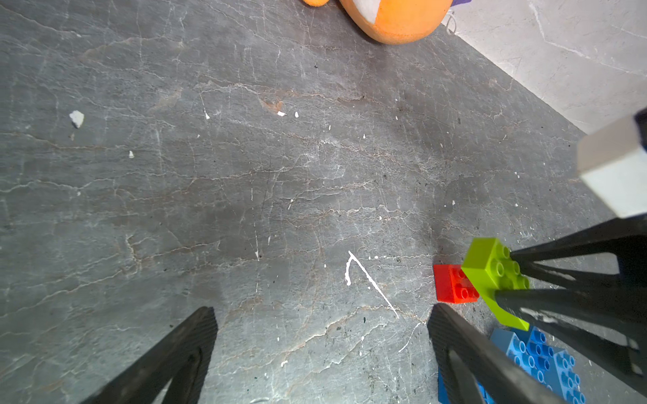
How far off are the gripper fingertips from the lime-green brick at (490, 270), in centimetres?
14.8 centimetres.
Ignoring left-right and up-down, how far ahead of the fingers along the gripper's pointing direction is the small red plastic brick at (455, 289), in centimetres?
8.5 centimetres.
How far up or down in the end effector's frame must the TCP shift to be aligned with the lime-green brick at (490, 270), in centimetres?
Down: 3.8 centimetres.
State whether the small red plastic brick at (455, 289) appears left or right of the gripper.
Right.
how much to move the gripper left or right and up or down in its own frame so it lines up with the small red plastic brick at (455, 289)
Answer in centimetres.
Right: 12.1 centimetres and down: 7.9 centimetres.
